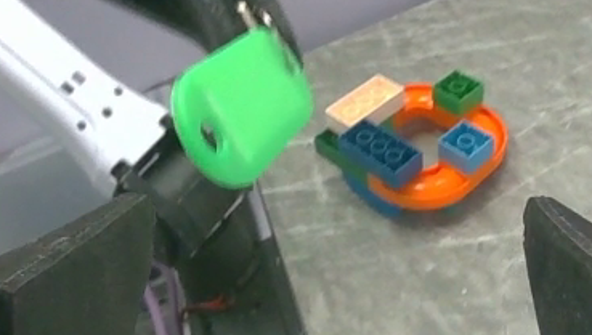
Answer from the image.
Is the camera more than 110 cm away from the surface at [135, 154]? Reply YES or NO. NO
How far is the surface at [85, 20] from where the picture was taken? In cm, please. 74.1
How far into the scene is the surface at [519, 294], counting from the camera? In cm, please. 48.6
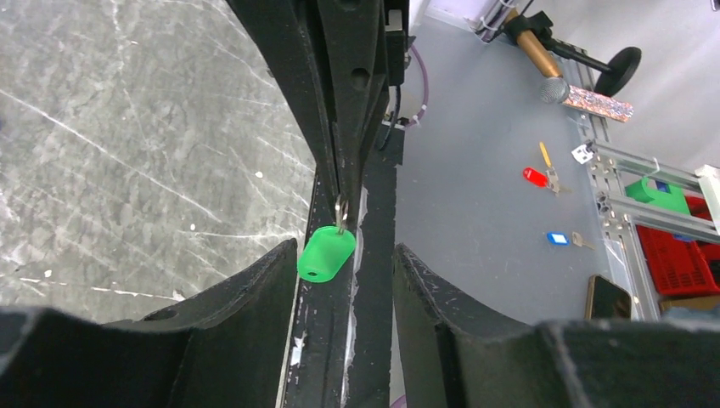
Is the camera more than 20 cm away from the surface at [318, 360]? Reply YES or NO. YES
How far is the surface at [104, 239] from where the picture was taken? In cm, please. 39.8
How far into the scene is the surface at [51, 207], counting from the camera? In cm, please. 39.5
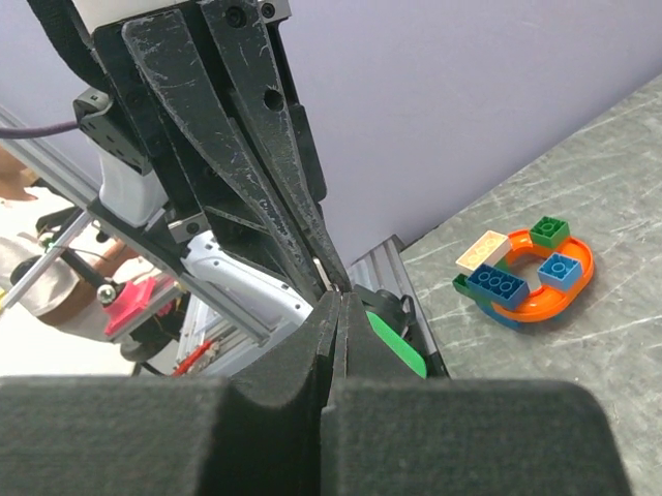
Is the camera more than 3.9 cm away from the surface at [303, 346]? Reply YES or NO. YES
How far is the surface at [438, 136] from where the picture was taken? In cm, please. 69.9
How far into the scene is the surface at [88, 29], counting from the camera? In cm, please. 16.9
